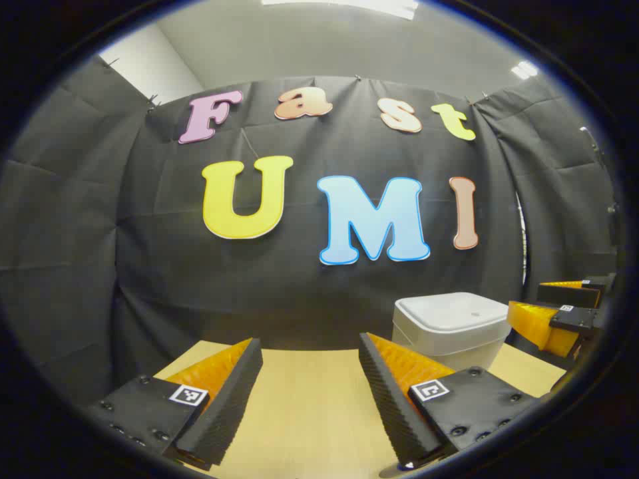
<question>Is the distance from the camera to the bin near column 449, row 329 smaller than the distance from the camera to point column 463, row 273? (yes/no)</question>
<answer>Yes.</answer>
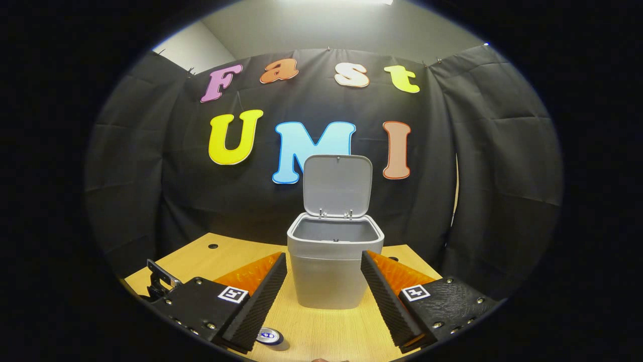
<question>Is the distance from the camera to point column 201, row 135 smaller than the distance from the camera to the bin near column 328, row 273? (yes/no)</question>
<answer>No.</answer>
